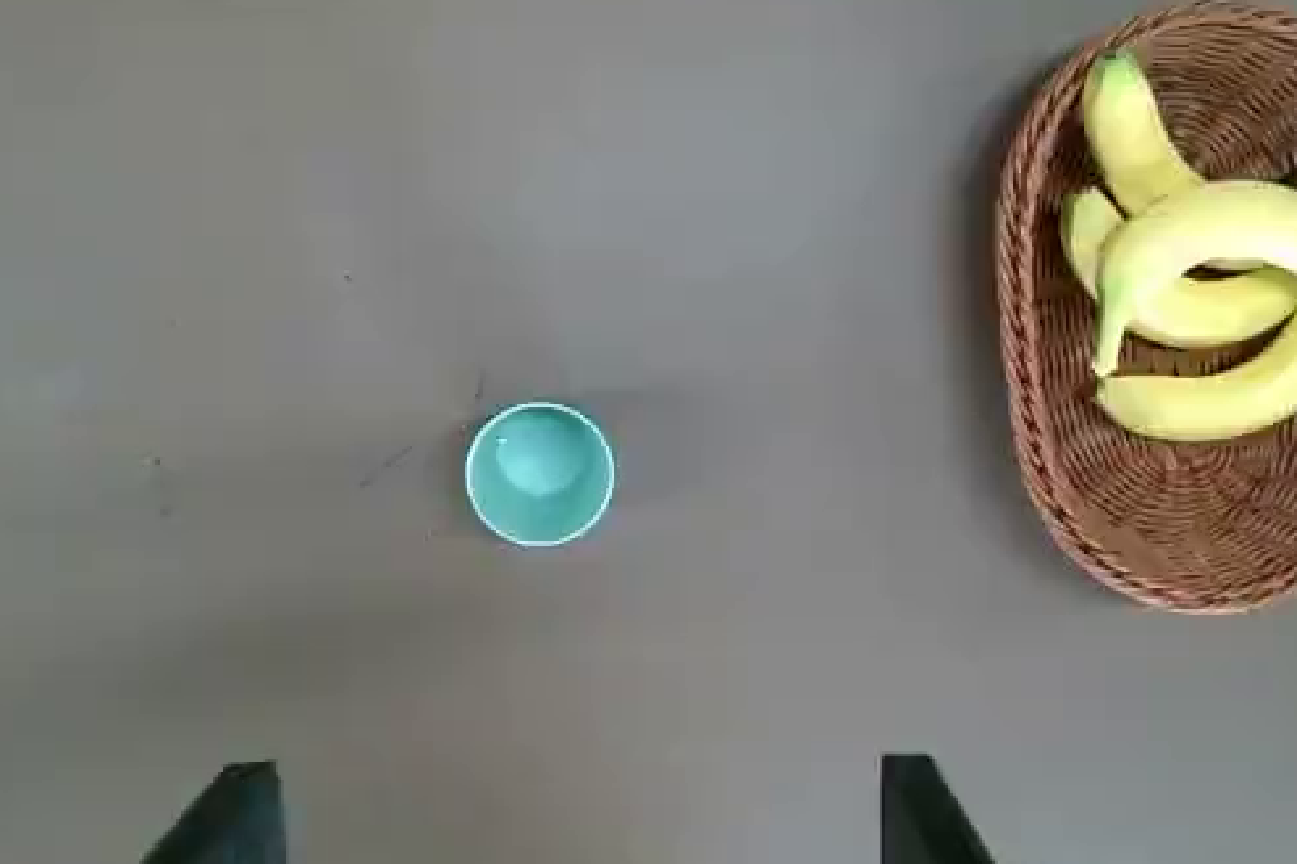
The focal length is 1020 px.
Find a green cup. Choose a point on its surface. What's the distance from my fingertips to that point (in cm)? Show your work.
Where the fingertips would meet: at (590, 765), depth ≈ 15.6 cm
Green cup: at (542, 463), depth ≈ 60.7 cm
Ahead = object depth − fingertip depth = 60.7 − 15.6 = 45.1 cm
Right of the fingertips ≈ -5.4 cm
Down from the fingertips ≈ -2.2 cm
Straight-line distance = √(ahead² + right² + down²) = √(45.1² + (-5.4)² + (-2.2)²) = 45.5 cm
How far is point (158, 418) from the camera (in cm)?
59.5
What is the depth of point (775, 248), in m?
0.613
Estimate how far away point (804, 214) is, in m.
0.612
